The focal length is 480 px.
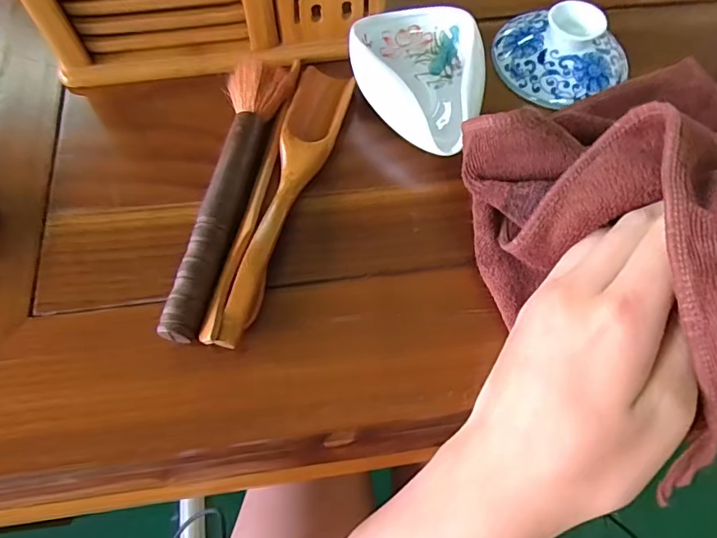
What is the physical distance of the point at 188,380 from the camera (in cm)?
21.1

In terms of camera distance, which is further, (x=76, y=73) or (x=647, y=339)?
(x=76, y=73)

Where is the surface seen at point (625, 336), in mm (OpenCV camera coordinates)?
(88, 22, 158)

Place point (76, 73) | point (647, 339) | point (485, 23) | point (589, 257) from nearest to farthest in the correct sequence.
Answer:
point (647, 339)
point (589, 257)
point (76, 73)
point (485, 23)

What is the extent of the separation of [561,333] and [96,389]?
196 mm

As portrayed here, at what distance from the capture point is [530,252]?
209 mm

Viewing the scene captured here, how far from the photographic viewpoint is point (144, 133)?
10.58 inches

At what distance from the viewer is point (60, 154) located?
26.2 centimetres

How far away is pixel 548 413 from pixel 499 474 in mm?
28

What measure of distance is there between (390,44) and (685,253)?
203 millimetres

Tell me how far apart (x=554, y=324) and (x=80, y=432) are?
0.198 m

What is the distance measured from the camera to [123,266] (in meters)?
0.238

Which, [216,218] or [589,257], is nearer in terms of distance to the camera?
[589,257]

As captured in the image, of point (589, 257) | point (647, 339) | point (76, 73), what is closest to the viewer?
point (647, 339)

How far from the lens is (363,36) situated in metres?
0.277

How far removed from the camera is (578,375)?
0.529 feet

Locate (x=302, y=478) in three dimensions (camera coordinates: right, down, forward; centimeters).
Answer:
(-4.6, 17.1, 39.2)

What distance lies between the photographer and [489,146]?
0.218 meters

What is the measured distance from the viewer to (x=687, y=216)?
160 mm

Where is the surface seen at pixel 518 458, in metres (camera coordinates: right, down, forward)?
(0.056, 0.067, 0.169)

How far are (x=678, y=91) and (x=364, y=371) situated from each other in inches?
9.83

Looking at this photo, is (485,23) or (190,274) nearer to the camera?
(190,274)

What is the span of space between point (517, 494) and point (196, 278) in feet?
0.511
